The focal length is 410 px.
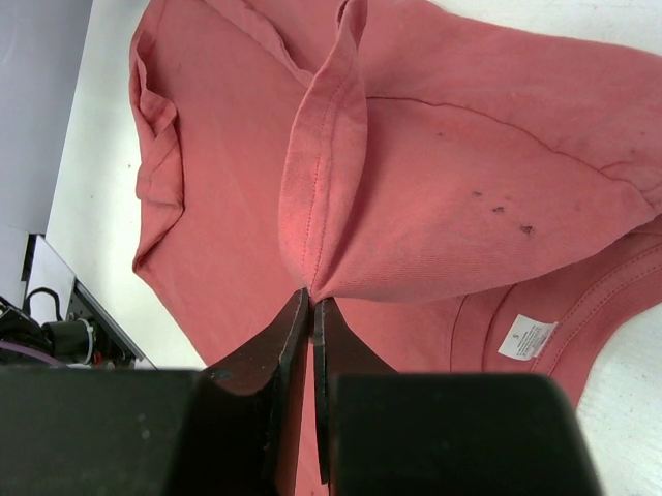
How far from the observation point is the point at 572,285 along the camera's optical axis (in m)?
0.227

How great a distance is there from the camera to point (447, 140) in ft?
0.823

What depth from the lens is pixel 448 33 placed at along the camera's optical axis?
0.279 meters

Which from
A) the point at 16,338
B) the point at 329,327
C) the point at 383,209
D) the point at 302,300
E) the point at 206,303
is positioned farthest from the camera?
the point at 16,338

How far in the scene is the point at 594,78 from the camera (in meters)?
0.223

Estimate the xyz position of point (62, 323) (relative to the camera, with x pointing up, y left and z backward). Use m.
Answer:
(-0.097, 0.372, -0.555)

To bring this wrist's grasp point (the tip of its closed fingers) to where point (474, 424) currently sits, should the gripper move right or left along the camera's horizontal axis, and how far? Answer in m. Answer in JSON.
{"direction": "right", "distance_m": 0.017}

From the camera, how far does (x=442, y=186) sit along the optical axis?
0.655ft

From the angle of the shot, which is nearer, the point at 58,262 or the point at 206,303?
the point at 206,303

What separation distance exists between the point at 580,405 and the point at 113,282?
56.6 cm

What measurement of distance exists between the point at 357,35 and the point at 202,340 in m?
0.339

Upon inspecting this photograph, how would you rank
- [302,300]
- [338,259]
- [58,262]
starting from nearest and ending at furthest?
[302,300] → [338,259] → [58,262]

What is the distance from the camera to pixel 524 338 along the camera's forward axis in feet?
0.787

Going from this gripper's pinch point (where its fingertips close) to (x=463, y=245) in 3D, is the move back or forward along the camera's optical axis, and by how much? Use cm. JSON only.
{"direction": "forward", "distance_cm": 2.8}

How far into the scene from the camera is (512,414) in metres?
0.031

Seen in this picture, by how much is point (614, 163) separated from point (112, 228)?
593 mm

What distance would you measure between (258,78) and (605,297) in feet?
1.142

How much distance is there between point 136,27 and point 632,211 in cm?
64.0

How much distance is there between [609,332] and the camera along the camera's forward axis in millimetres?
216

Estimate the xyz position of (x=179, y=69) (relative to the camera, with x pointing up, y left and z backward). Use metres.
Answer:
(0.223, 0.183, -0.485)

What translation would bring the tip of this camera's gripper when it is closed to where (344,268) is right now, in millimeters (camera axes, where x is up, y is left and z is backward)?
(11, -12, -6)

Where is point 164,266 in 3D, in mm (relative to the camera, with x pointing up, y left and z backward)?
(-14, 198, -481)

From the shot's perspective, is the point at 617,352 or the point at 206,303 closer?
the point at 617,352

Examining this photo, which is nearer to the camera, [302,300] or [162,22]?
[302,300]

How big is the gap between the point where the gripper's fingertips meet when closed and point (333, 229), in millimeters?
30

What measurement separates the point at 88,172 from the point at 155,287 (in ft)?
0.945

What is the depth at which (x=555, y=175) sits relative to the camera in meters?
0.216
